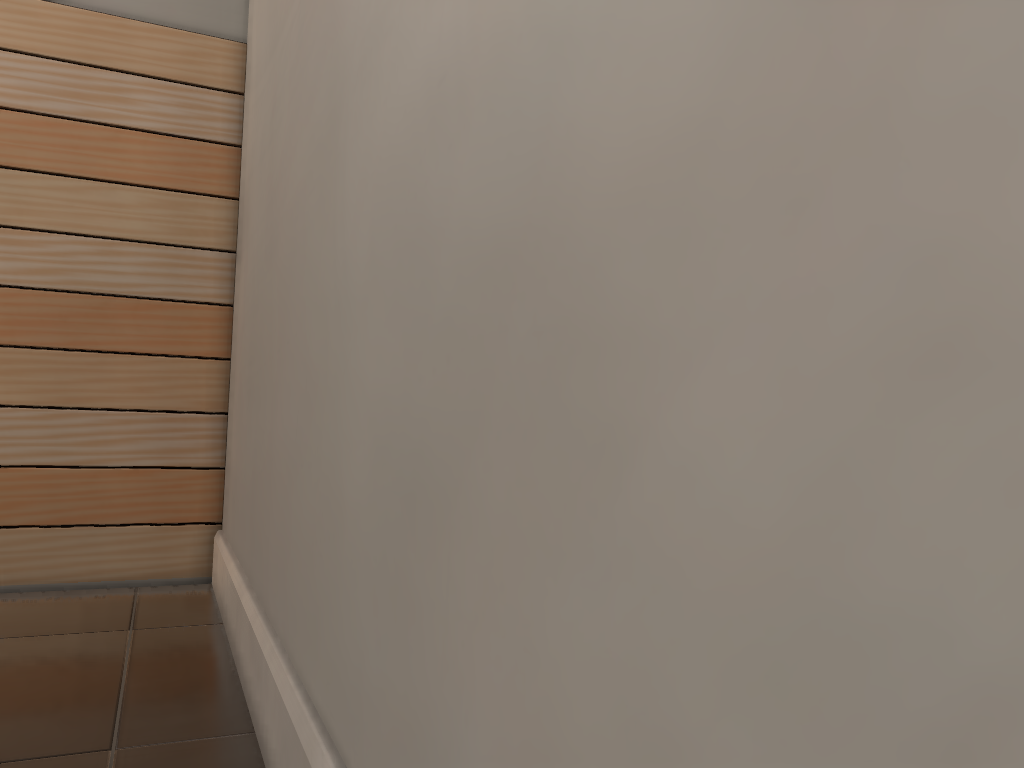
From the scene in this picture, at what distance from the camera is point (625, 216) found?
0.220m

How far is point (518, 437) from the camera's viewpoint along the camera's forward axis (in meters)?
0.279

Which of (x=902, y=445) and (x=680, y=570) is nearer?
(x=902, y=445)

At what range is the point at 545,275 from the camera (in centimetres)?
26.5

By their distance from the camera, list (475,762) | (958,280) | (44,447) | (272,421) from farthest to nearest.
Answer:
(44,447) → (272,421) → (475,762) → (958,280)

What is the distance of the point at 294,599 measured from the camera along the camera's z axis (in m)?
0.701

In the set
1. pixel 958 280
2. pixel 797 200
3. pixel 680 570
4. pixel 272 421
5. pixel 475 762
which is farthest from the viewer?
pixel 272 421

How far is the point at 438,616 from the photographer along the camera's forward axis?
347 mm

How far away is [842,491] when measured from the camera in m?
0.145

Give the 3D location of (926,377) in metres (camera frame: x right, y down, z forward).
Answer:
(0.068, -0.001, 0.131)

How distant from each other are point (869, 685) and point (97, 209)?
1.581 m

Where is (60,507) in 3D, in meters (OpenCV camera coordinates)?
(-0.796, 0.218, 1.401)

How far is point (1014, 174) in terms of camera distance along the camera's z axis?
0.119 meters

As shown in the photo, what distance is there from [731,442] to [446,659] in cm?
20.5

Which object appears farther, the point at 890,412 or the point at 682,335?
the point at 682,335

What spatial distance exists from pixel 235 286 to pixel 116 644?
0.698 metres

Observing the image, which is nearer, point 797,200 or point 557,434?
point 797,200

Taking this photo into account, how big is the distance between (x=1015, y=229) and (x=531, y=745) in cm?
20.9

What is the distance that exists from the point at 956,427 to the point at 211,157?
63.08 inches

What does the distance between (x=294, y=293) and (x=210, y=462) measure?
82.4cm

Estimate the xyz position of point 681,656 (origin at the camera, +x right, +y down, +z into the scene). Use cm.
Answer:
(4.0, 6.4, 18.7)

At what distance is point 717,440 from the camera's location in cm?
17.9

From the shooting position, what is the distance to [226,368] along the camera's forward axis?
4.988ft
